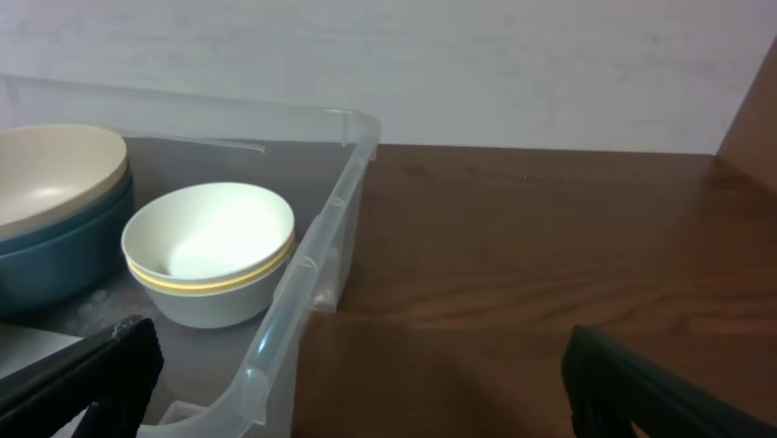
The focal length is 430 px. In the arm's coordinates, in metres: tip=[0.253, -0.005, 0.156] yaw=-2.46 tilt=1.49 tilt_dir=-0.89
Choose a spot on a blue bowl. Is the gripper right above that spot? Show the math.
Blue bowl: at (7, 285)
Going straight down, the gripper lands: below the picture
Error right in the picture ≈ -0.231 m
Error up in the picture ≈ 0.147 m
Picture right, in the arm's axes = (cos(yaw), sin(yaw)) = (cos(-2.46), sin(-2.46)) = (-0.777, -0.630)
Picture up, in the arm's axes = (-sin(yaw), cos(yaw)) = (0.630, -0.777)
Move = error right * picture right + error up * picture up = -0.231 * (-0.777, -0.630) + 0.147 * (0.630, -0.777) = (0.272, 0.031) m
Target = tip + move = (0.253, -0.005) + (0.272, 0.031) = (0.525, 0.026) m
Length of the move = sqrt(0.272^2 + 0.031^2) = 0.274 m
Lined up (within 0.02 m)? 0.274 >= 0.02, so no
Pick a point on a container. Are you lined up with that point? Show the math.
Container: at (290, 149)
Going straight down, the gripper lands: below the picture
Error right in the picture ≈ -0.055 m
Error up in the picture ≈ 0.262 m
Picture right, in the arm's axes = (cos(yaw), sin(yaw)) = (cos(-2.46), sin(-2.46)) = (-0.777, -0.630)
Picture up, in the arm's axes = (-sin(yaw), cos(yaw)) = (0.630, -0.777)
Move = error right * picture right + error up * picture up = -0.055 * (-0.777, -0.630) + 0.262 * (0.630, -0.777) = (0.208, -0.169) m
Target = tip + move = (0.253, -0.005) + (0.208, -0.169) = (0.461, -0.174) m
Length of the move = sqrt(0.208^2 + (-0.169)^2) = 0.268 m
Lined up (within 0.02 m)? 0.268 >= 0.02, so no
